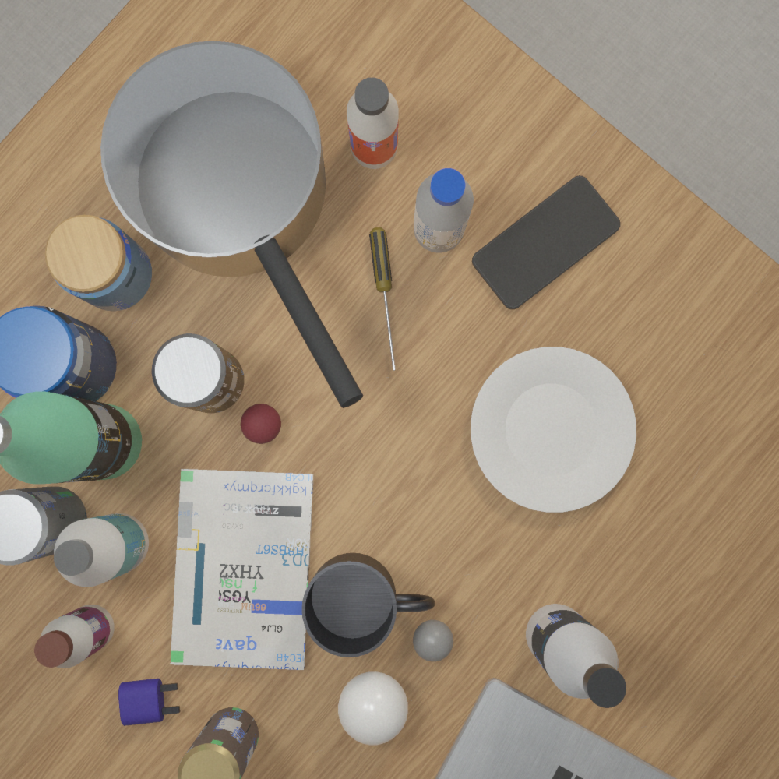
range to the bottle at (373, 124): 902 millimeters.
farther-by the point at (210, 92) vs the can at (35, 521): 142 millimeters.
measured depth of the point at (481, 243): 1014 millimeters.
distance camera to the ball at (260, 423): 961 millimeters.
3D distance between the ball at (260, 423) and the bottle at (373, 124): 300 millimeters.
